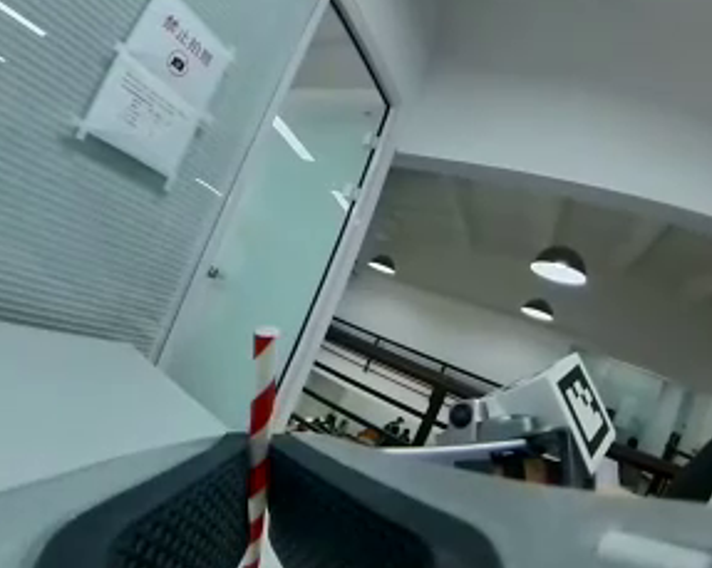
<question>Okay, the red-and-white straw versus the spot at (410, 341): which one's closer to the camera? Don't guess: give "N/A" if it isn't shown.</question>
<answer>The red-and-white straw.</answer>
